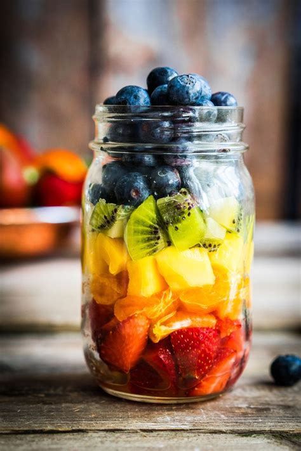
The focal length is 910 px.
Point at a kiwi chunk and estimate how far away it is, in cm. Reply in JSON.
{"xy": [145, 231], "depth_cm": 42.3}
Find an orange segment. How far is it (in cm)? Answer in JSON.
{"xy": [179, 323], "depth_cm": 42.9}
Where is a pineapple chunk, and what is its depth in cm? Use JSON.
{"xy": [185, 267], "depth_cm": 42.3}
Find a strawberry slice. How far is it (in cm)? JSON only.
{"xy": [125, 342], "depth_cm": 43.2}
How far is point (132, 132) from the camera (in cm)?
44.0
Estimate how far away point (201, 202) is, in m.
0.433
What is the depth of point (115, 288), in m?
0.436
